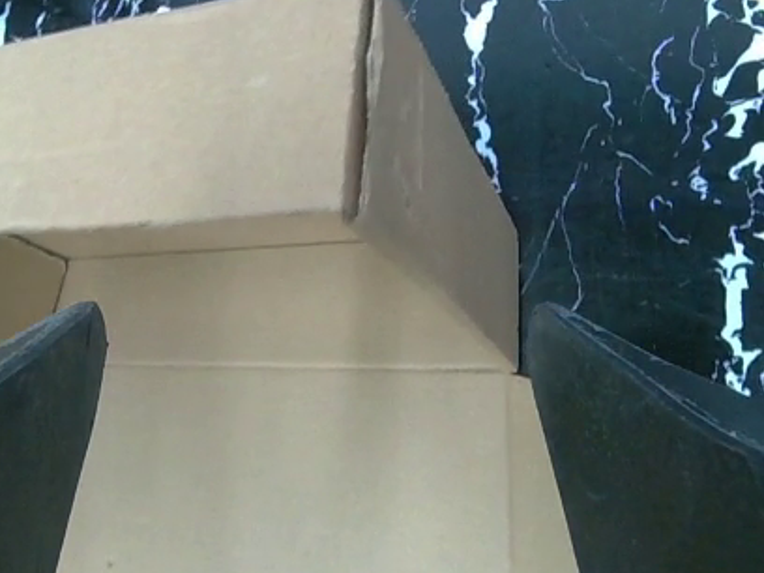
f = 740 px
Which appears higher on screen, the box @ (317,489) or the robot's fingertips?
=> In the photo, the robot's fingertips appear higher than the box @ (317,489).
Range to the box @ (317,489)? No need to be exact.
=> From the look of it, the box is 329 mm from the camera.
